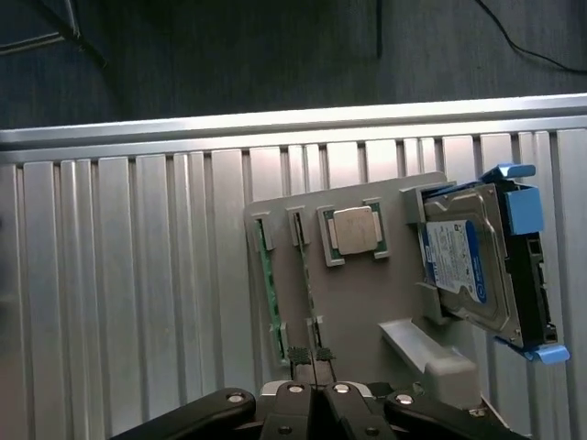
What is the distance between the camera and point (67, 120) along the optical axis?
1252mm

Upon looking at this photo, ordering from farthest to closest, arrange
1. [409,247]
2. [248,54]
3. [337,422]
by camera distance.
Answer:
[248,54] > [409,247] > [337,422]

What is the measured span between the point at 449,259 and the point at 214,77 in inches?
46.61

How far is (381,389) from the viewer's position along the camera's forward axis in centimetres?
32.3

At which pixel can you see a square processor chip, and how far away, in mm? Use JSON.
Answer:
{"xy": [353, 229], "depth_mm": 349}

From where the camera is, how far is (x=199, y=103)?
1.256 metres

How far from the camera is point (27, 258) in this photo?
373 mm

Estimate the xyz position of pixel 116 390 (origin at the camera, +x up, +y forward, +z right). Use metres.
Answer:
(-0.172, 0.368, -0.182)

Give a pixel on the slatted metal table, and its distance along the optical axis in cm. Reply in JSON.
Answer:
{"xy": [119, 303], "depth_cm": 37.1}

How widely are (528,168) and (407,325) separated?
0.650 ft

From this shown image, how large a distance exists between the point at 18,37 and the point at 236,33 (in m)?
0.786

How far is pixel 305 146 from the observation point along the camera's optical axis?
37.6 cm

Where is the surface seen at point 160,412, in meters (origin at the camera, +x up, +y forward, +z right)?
(-0.194, 0.368, -0.136)

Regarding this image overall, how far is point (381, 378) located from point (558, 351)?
187mm

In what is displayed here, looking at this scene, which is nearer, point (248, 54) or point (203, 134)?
point (203, 134)

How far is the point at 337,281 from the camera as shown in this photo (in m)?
0.362

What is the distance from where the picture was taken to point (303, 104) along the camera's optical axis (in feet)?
4.137

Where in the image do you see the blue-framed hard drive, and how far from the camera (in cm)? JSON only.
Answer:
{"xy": [469, 266], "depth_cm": 26.1}

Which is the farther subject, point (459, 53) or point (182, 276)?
point (459, 53)

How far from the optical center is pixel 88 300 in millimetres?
371
